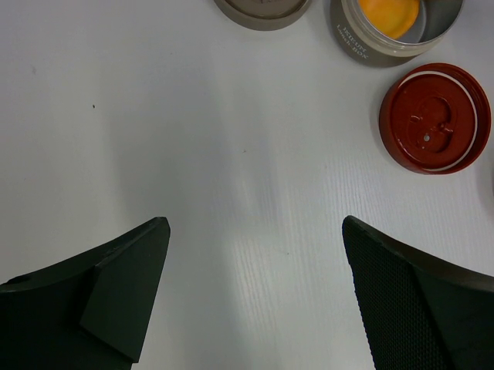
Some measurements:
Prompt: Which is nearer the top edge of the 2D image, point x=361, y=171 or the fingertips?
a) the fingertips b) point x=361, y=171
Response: b

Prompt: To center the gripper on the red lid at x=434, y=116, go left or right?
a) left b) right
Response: b

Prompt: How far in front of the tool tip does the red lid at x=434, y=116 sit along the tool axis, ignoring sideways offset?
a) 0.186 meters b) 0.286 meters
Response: a

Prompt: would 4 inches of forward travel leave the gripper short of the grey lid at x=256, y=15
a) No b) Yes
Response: b

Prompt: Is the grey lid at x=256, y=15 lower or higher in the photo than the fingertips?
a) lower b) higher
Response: b

